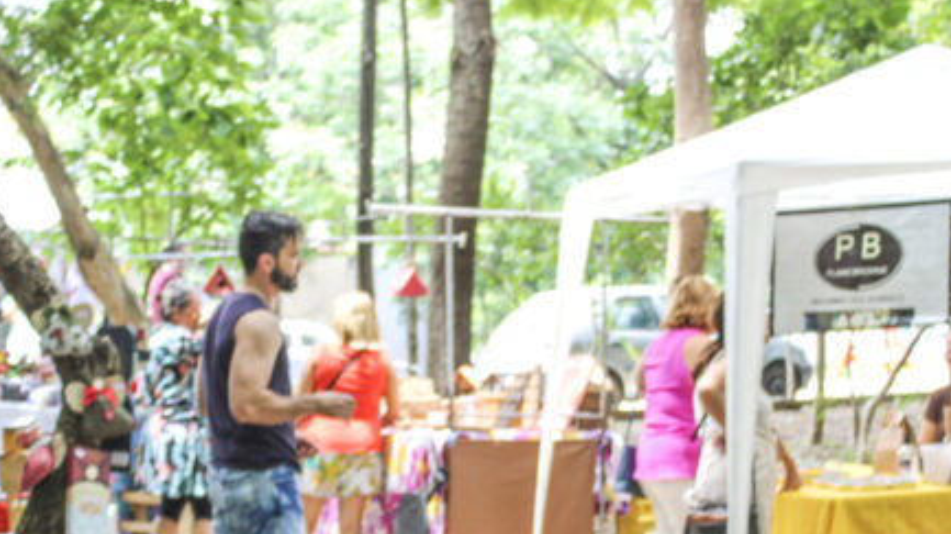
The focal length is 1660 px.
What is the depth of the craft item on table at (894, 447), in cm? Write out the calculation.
Edges: (904, 412), (876, 473)
Real size: about 29.7 cm
Size in pixels = sqrt((904 - 876)^2 + (473 - 412)^2) = 67 px
Depth = focal length * real size / size in pixels = 1660 * 29.7 / 67 = 735.9 cm
